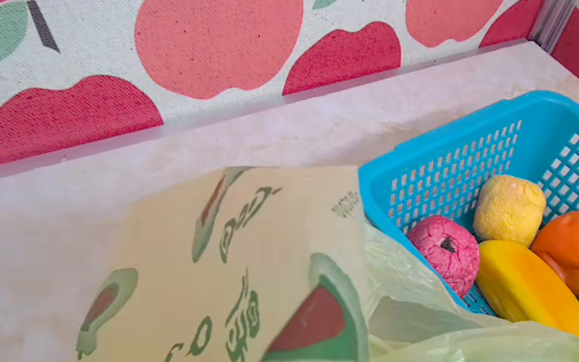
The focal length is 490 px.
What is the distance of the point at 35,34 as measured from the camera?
0.457 m

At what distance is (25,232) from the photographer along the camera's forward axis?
430 mm

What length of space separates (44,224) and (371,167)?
0.944ft

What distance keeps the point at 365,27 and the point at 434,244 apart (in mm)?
333

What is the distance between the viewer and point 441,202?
1.462 feet

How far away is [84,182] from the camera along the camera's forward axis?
0.474m

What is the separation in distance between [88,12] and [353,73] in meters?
0.332

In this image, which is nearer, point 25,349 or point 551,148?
point 25,349

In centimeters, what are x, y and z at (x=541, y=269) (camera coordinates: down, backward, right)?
(7.1, -39.5, 21.4)

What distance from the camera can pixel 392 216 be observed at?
0.410 m

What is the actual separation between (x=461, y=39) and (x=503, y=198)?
0.365 meters

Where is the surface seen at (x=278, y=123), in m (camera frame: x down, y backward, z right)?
(-0.056, -0.561, -0.011)

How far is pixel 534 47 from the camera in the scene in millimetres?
734

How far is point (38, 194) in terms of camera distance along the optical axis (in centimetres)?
45.9

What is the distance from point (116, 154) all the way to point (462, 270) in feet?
1.137

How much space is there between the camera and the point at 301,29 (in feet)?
1.926

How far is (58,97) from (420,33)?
45.6 centimetres

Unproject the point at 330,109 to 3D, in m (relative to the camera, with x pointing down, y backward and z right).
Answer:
(-0.075, -0.588, 0.050)

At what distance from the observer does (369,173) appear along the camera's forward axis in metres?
0.373
